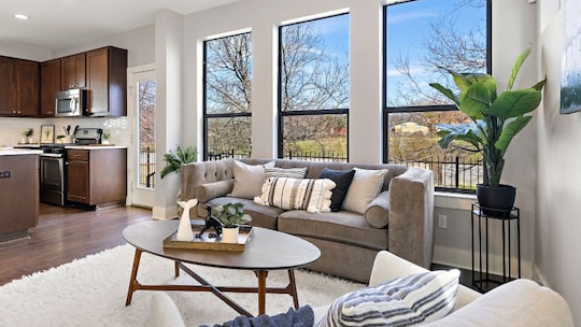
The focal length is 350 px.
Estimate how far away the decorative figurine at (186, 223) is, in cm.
213.9
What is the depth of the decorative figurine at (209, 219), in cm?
221.5
